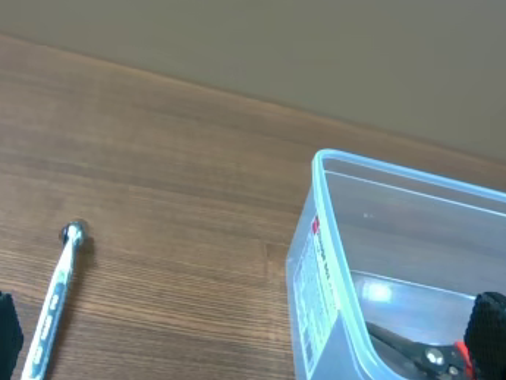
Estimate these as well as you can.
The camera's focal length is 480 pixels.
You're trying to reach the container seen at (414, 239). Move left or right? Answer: Right
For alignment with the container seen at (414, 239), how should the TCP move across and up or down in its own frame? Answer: 0.130 meters to the right, 0.157 meters down
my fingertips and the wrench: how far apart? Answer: ~0.246 meters
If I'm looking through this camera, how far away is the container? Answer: ~0.373 meters
